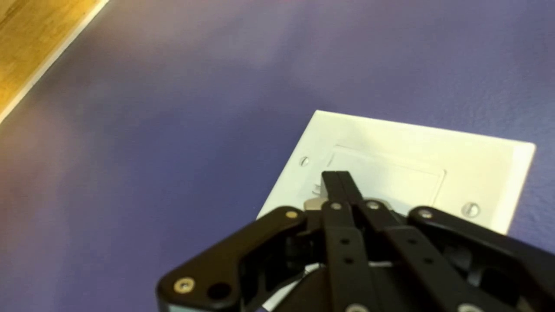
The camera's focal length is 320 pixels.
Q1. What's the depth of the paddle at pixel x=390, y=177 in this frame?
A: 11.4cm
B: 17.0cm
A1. B

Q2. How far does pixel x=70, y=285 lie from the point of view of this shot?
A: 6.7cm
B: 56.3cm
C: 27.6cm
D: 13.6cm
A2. C

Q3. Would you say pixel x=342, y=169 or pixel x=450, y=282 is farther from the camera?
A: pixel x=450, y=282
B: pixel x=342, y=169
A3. B

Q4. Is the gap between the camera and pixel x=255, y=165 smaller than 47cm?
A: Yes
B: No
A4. A

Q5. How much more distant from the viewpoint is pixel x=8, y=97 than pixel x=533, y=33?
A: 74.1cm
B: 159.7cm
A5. A

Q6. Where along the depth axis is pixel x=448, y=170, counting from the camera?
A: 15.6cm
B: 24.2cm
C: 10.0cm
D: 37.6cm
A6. A

